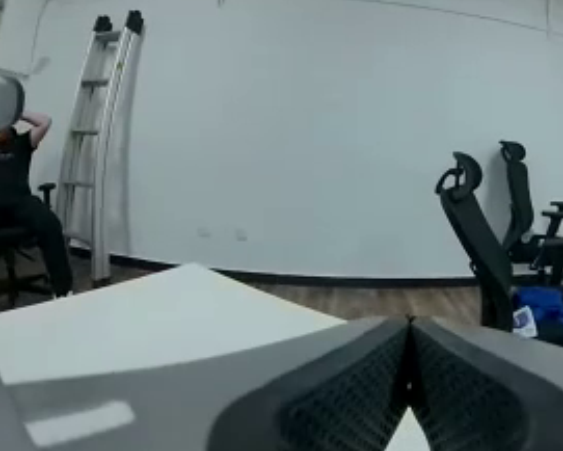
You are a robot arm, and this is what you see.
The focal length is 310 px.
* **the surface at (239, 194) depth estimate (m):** 4.8
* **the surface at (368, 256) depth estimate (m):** 4.6
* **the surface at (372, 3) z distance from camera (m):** 3.8
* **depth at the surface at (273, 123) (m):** 4.5
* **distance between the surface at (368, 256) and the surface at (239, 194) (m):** 2.1
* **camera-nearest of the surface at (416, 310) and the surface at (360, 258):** surface at (416, 310)
